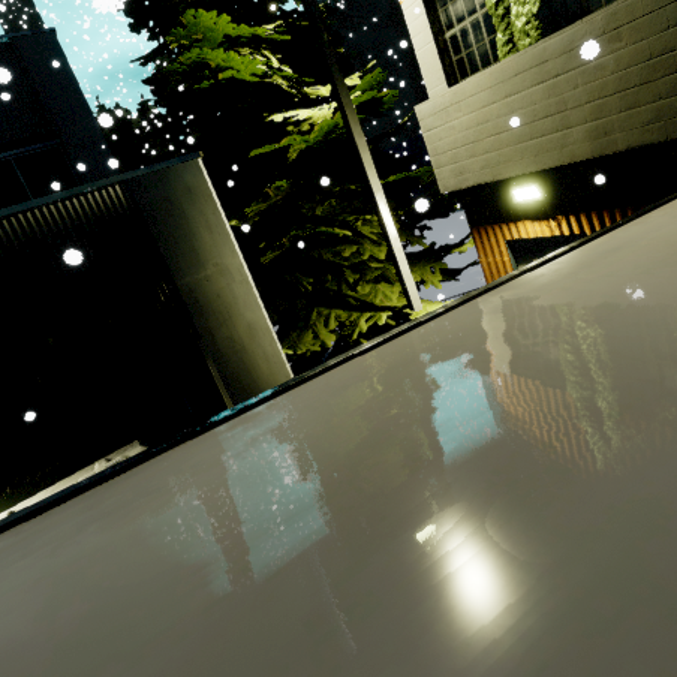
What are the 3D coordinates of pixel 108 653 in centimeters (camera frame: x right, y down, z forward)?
(-41, 57, 95)

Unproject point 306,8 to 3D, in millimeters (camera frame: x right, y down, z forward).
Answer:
(-483, -4962, 6798)

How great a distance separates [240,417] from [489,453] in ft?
3.28

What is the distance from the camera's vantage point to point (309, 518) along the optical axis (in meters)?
1.12

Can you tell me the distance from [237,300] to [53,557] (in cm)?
545

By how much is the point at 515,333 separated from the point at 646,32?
4.72m

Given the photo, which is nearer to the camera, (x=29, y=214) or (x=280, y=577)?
(x=280, y=577)

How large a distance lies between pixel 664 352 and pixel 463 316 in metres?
0.90

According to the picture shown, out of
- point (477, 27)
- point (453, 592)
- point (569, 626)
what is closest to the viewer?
point (569, 626)

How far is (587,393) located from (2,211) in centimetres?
612

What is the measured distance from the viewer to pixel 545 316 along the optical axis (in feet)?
5.89

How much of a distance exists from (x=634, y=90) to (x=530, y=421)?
5.30 metres

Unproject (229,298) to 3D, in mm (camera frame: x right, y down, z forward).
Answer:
(-1466, -561, 6570)

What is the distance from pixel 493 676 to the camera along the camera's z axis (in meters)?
0.67

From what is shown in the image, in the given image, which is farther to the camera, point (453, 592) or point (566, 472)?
point (566, 472)

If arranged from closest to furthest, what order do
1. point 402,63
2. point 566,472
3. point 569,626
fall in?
point 569,626
point 566,472
point 402,63

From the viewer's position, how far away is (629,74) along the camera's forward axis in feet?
15.5

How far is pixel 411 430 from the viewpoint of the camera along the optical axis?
1.33m

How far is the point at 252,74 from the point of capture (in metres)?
8.03

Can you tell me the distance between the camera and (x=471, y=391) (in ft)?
4.69

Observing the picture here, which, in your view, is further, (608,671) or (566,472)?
(566,472)

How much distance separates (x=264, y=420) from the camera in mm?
1729

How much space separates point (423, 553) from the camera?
0.91 metres
